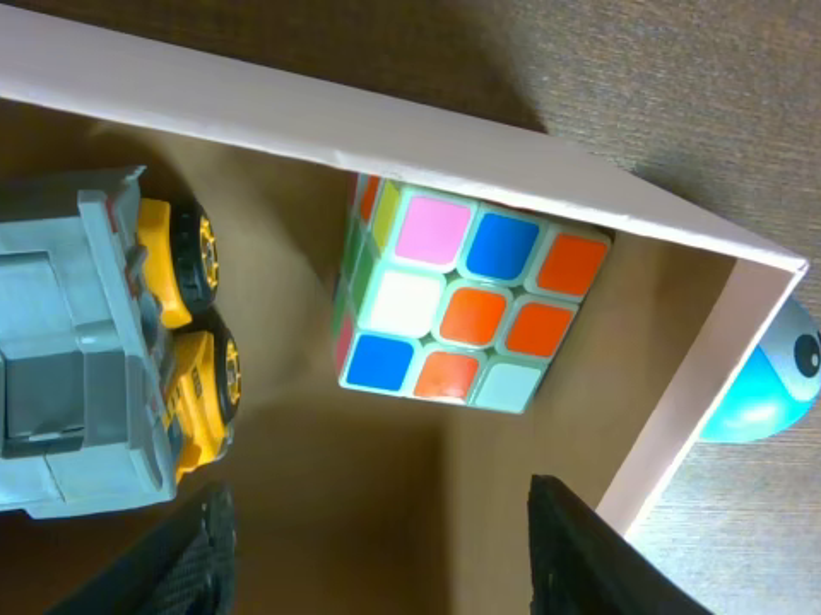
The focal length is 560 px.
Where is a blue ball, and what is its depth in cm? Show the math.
Pixel: (768, 400)
Edge pixels: (741, 441), (816, 325)
Span in the image = sqrt((816 - 741)**2 + (441 - 325)**2) = 138 px
Actual span ~ 4.4 cm
Distance = focal length * actual span / span in the image = 560 * 4.4 / 138 = 17.9 cm
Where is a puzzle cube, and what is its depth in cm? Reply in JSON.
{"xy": [467, 274], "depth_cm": 13.5}
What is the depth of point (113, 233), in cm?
11.6
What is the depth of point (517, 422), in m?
0.17
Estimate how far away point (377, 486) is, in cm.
24.2
